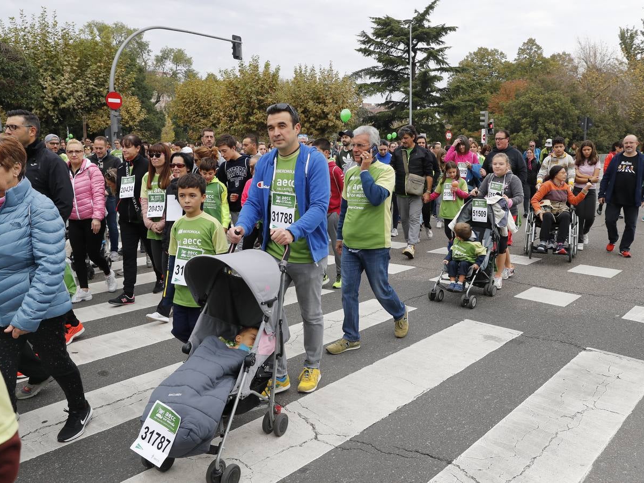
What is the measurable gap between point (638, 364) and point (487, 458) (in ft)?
7.75

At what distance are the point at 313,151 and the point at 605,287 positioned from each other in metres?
5.54

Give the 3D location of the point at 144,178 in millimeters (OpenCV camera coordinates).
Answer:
(-2247, -790, 6732)

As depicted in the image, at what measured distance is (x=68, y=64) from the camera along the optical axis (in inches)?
1020

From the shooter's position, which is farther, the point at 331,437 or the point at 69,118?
the point at 69,118

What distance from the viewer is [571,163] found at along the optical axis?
956 centimetres

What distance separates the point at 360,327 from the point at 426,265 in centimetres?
341

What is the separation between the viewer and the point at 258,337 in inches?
131

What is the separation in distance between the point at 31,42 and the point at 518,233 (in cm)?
2489

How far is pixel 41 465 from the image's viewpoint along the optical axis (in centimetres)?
332

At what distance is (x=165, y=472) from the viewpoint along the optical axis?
3191 mm

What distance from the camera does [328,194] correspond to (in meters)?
3.95

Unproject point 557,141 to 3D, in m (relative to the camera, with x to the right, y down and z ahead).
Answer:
(4.32, -1.83, 9.71)

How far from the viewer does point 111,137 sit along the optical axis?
17.1 meters

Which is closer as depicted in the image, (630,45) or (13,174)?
(13,174)

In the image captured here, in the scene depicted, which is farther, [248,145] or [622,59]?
[622,59]

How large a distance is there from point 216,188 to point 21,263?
3.30 meters

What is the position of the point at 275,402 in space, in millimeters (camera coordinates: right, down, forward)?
(-359, 1232, 4065)

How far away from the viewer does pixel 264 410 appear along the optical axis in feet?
13.1

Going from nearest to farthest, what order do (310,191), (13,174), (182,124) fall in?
(13,174)
(310,191)
(182,124)

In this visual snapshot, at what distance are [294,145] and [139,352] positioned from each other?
272 cm

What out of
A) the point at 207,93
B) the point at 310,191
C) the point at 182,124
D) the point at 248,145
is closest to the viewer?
the point at 310,191

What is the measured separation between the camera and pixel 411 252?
9.44m
